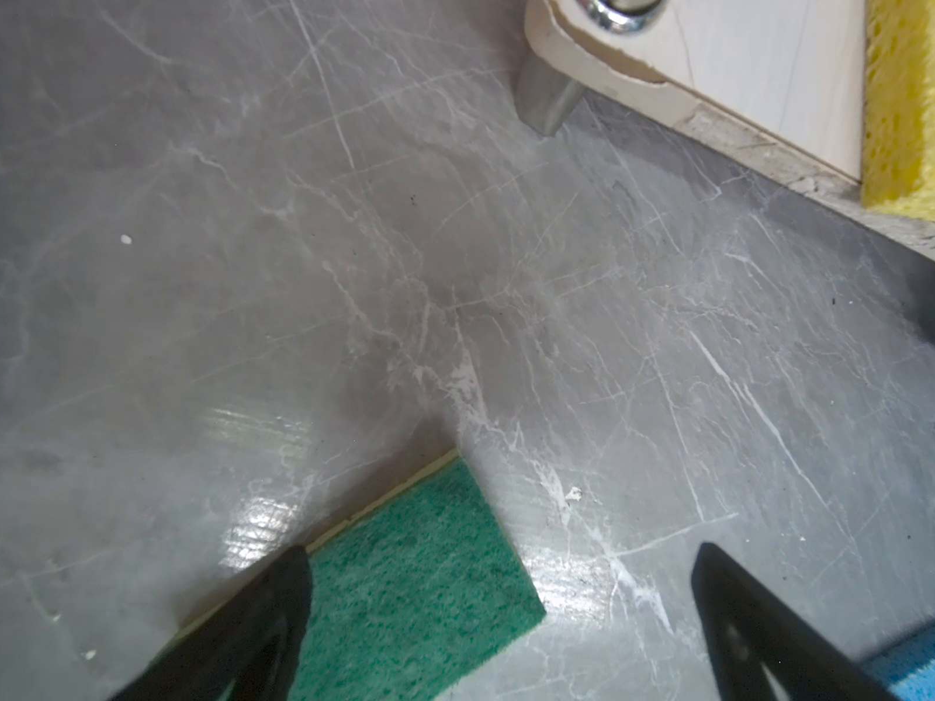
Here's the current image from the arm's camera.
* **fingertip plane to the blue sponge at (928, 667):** 54 millimetres
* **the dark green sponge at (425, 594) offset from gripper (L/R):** 28 millimetres to the left
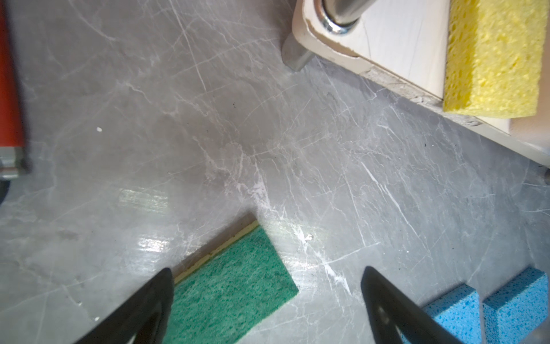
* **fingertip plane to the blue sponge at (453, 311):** 78 millimetres
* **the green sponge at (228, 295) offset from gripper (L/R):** 32 millimetres to the left
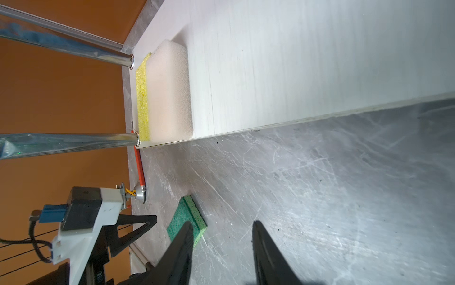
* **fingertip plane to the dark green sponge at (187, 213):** 156 millimetres
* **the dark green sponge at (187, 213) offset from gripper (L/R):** 71 millimetres to the left
